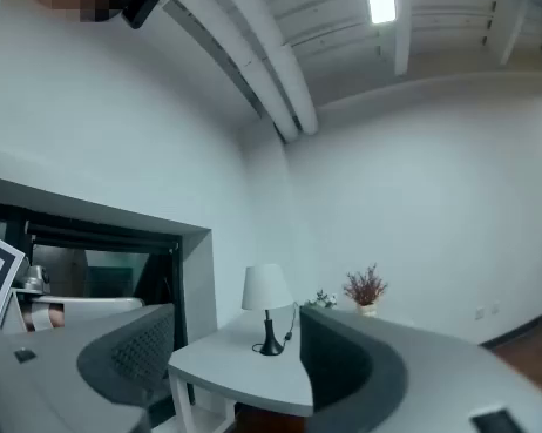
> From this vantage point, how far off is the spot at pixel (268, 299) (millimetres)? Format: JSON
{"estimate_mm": 607}
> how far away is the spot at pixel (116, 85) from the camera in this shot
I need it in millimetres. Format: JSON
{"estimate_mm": 543}
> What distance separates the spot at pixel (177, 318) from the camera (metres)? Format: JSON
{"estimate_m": 0.922}
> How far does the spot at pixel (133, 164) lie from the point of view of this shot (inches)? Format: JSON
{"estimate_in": 24.0}
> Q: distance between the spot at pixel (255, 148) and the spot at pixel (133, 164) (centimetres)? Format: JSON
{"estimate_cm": 130.1}
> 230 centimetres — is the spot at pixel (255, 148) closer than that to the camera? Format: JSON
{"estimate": true}
